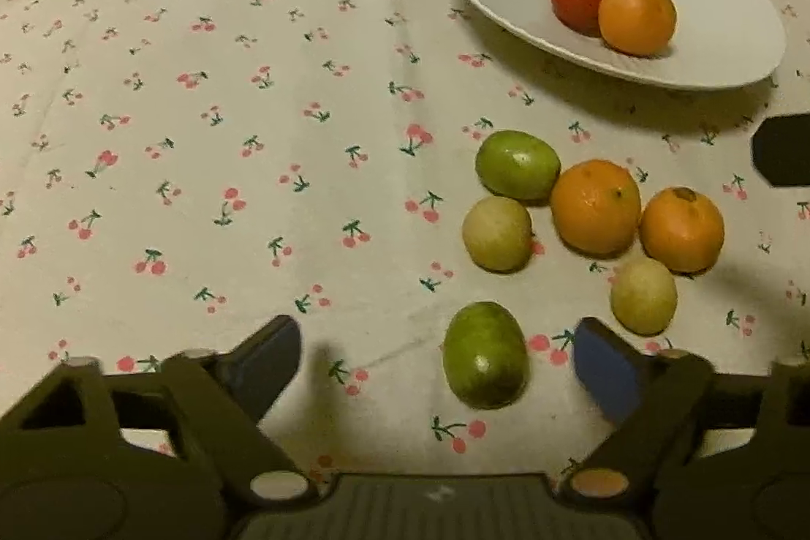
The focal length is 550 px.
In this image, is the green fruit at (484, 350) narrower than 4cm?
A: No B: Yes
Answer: B
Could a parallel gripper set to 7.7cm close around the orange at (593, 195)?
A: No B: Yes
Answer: B
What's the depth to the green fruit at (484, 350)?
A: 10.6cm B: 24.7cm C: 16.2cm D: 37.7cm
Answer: C
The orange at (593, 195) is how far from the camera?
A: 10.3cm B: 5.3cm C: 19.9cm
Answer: C
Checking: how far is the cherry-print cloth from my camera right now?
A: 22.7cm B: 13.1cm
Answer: A
